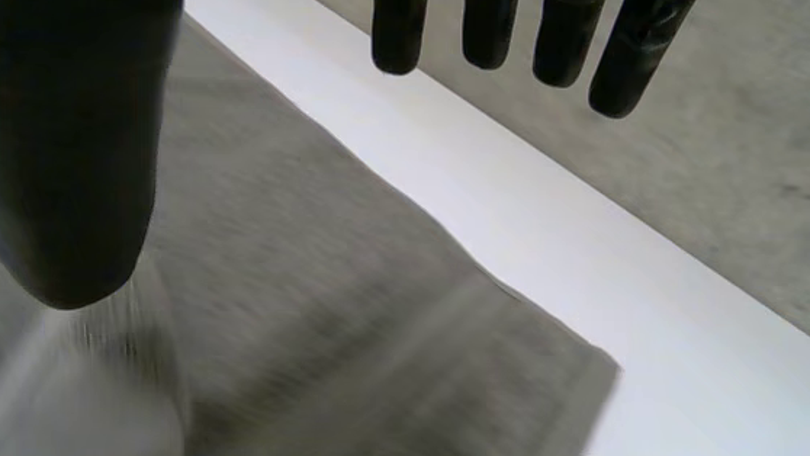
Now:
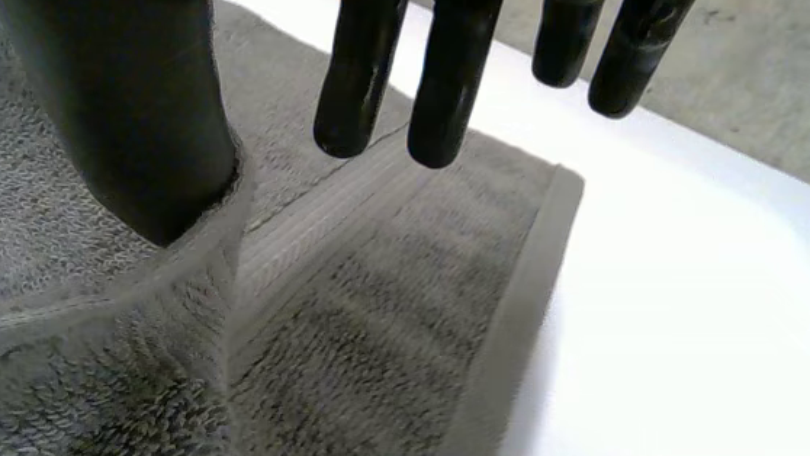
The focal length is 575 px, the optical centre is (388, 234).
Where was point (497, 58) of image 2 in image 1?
[563, 192]
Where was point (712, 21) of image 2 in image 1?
[789, 196]
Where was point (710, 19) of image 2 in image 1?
[788, 194]
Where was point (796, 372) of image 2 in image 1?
out of view
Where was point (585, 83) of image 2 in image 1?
[649, 230]
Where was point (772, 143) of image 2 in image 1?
out of view
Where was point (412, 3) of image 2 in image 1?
[491, 120]
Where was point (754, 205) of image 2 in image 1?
[807, 398]
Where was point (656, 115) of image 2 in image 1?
[718, 275]
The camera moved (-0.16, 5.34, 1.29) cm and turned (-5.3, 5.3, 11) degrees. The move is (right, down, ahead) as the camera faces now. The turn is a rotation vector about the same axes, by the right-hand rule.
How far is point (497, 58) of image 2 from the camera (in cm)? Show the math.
Same point in image 1: (563, 192)
Lens distortion: small
With the camera's turn undone = (563, 192) rotated by (5.3, -5.3, -11) degrees = (492, 112)
Shift in y = 112 - 58 = 54 px
Pixels from centre = 112 - 234 = -122 px
Depth = (focal length * move down - pixels from centre * move ahead) / shift = (575 * 5.34 - (-122) * 1.29) / 54 = (3070.5 - (-157.38)) / 54 = 3227.88 / 54 = 59.8 cm
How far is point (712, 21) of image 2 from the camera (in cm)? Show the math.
Same point in image 1: (789, 196)
Lens distortion: small
With the camera's turn undone = (789, 196) rotated by (5.3, -5.3, -11) degrees = (702, 78)
Shift in y = 78 - 21 = 57 px
Pixels from centre = 78 - 234 = -156 px
Depth = (focal length * move down - pixels from centre * move ahead) / shift = (575 * 5.34 - (-156) * 1.29) / 57 = (3070.5 - (-201.24)) / 57 = 3271.74 / 57 = 57.4 cm
